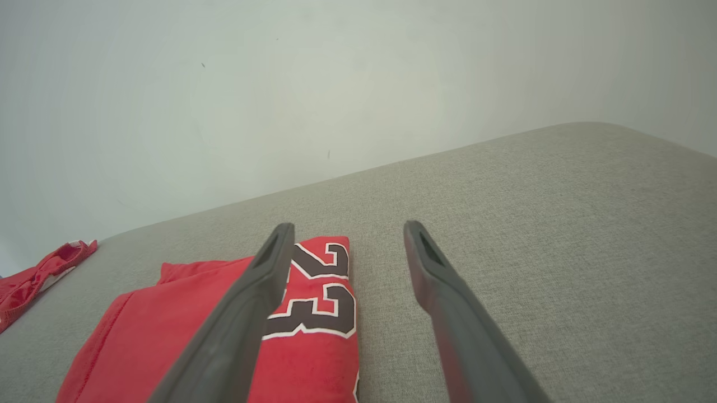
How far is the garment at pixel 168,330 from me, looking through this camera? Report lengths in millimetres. about 203 millimetres
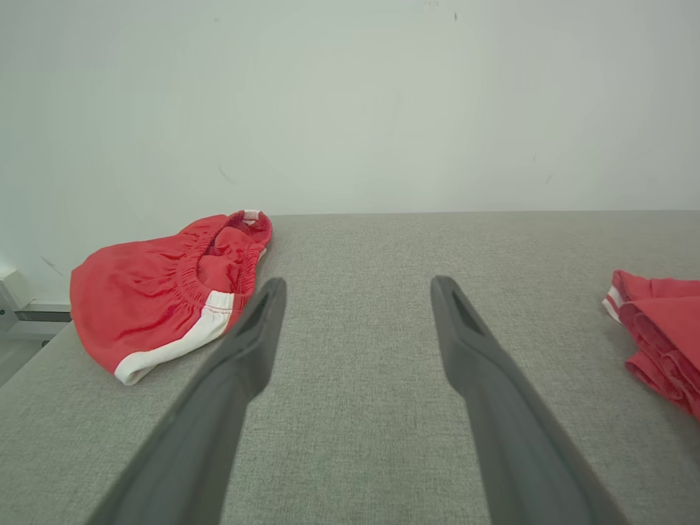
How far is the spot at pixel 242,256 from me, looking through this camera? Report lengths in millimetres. about 358 millimetres
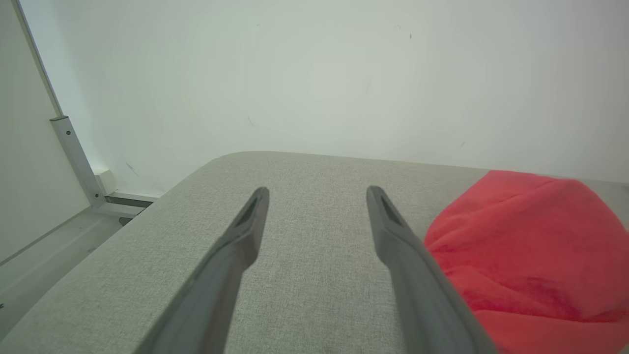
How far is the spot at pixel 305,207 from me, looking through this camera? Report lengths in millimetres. about 338 millimetres
